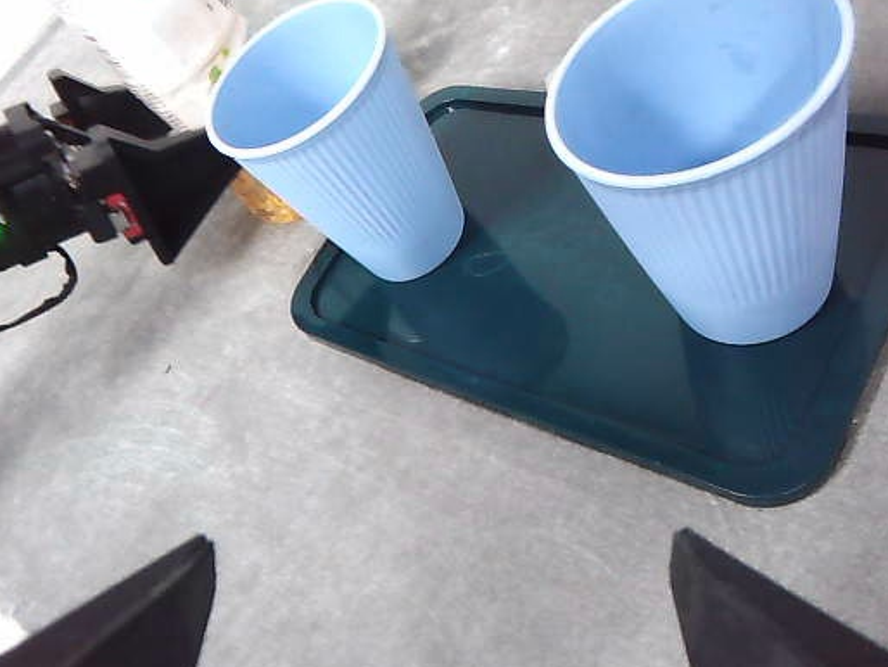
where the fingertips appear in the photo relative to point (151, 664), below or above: Above
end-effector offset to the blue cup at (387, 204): Left 24 millimeters, up 18 millimeters, forward 232 millimeters
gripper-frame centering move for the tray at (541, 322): Right 43 millimeters, down 30 millimeters
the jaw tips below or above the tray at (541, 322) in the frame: Below
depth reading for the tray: 337 millimeters
